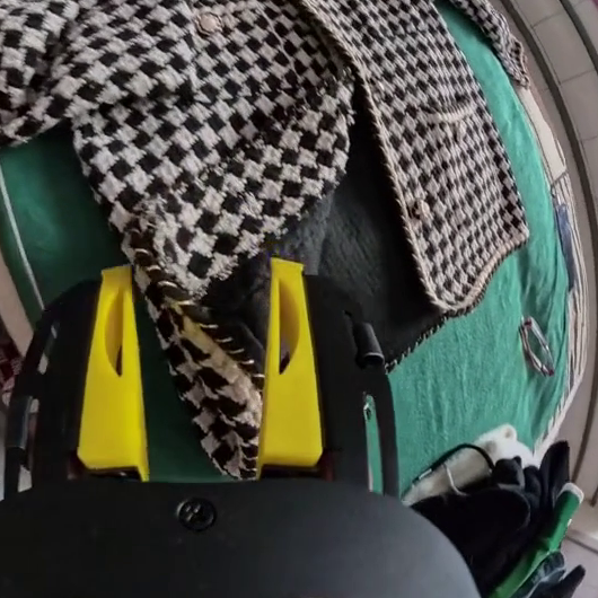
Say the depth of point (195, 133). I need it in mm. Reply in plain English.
It's about 203 mm away.
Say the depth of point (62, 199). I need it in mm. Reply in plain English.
It's about 172 mm away.
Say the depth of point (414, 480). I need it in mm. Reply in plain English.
It's about 378 mm away.
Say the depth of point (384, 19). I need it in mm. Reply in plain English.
It's about 291 mm away.
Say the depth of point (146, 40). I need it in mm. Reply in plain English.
It's about 157 mm away.
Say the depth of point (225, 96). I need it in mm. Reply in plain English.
It's about 211 mm away.
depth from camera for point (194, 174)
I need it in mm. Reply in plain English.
It's roughly 204 mm from the lens.
